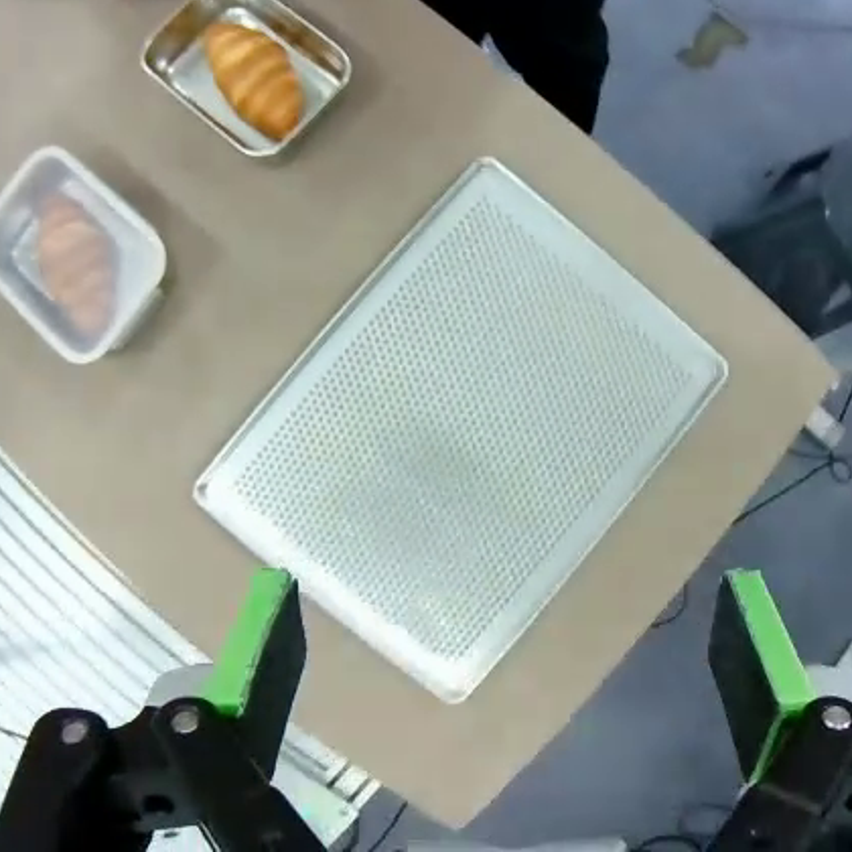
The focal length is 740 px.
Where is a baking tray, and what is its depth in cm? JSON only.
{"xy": [465, 429], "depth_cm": 64.6}
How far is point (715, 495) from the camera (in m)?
0.67
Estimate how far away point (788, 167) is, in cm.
167.6
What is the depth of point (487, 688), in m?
0.64
